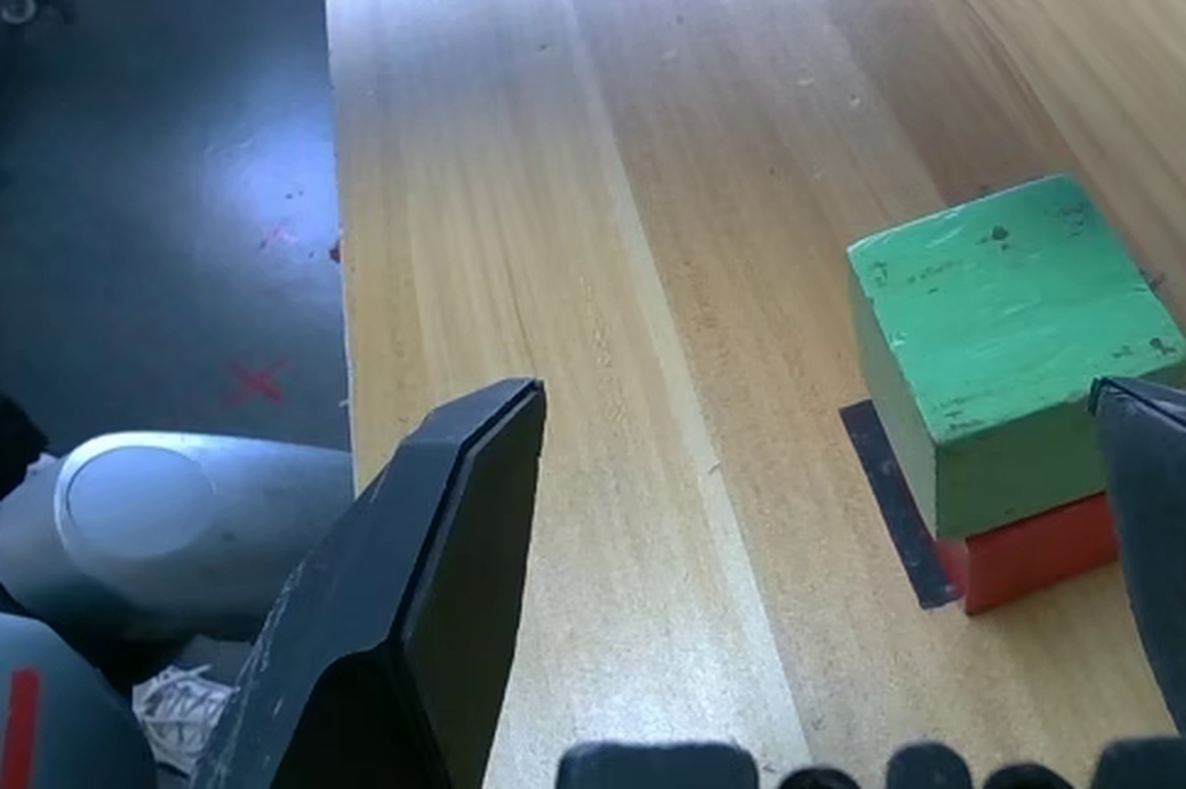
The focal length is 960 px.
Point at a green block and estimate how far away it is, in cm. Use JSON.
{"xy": [993, 305], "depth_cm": 15.3}
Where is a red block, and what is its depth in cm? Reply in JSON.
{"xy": [993, 567], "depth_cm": 18.6}
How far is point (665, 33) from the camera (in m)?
0.337
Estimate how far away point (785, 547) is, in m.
0.222
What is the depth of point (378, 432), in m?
0.259
